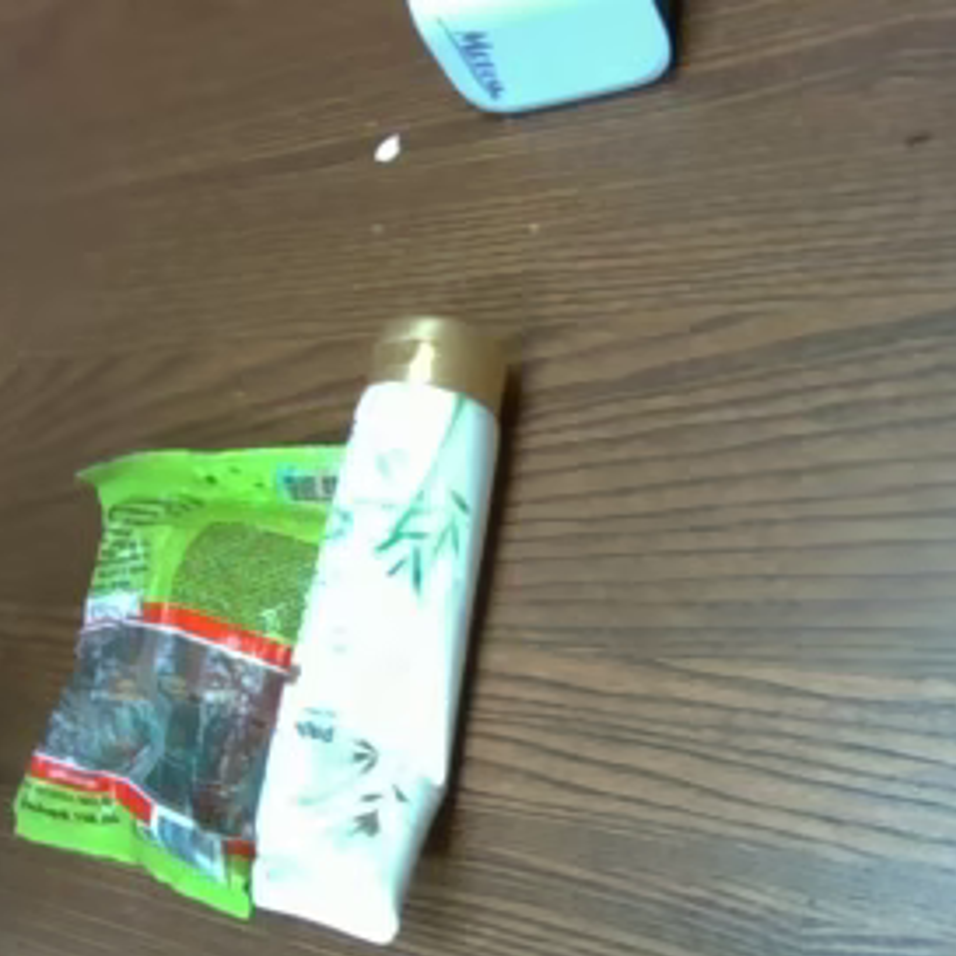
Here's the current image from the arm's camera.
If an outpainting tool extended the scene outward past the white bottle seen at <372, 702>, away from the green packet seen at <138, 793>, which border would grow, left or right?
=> right
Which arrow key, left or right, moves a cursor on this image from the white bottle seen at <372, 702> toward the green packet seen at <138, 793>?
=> left
